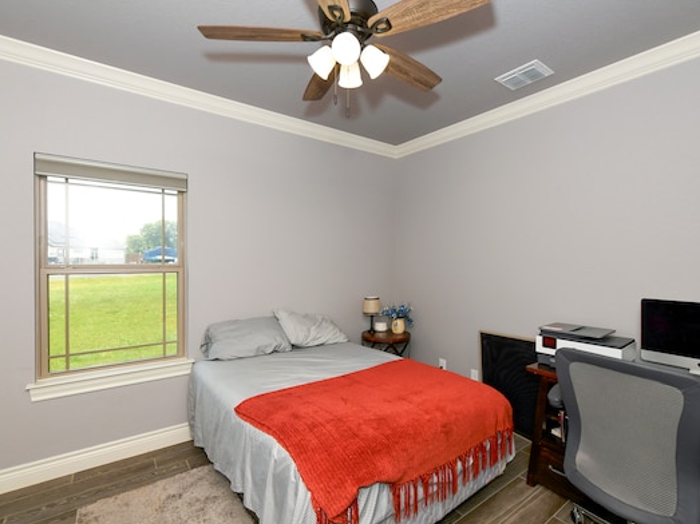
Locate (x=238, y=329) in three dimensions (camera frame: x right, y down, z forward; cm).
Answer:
(-92, 56, 298)

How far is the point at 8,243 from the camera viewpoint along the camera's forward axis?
2.32m

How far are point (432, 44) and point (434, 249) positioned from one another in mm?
1998

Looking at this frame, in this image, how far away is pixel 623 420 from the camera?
144cm

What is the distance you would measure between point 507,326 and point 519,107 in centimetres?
186

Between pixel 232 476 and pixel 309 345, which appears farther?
pixel 309 345

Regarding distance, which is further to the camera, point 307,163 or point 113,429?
point 307,163

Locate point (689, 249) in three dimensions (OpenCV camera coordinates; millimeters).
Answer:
(2065, -76, 2115)

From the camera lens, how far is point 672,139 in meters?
2.20

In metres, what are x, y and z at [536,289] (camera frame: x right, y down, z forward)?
(1.53, 0.23, 2.90)

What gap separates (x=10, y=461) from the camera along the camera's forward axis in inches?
91.1

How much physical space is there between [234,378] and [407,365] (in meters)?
1.23

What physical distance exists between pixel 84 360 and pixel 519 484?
318cm

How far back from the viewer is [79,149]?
2.53 m

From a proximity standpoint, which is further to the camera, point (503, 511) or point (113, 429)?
point (113, 429)

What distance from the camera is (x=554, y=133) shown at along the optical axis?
278 centimetres

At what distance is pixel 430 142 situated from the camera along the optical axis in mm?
3776

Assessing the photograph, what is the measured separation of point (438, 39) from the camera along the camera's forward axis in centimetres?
217

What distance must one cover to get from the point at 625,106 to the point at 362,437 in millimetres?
2728

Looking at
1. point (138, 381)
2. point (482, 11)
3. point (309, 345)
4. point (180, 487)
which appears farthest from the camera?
point (309, 345)

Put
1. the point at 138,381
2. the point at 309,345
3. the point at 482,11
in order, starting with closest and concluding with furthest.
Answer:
the point at 482,11
the point at 138,381
the point at 309,345

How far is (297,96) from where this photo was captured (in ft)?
9.75

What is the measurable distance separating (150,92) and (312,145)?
1.42m
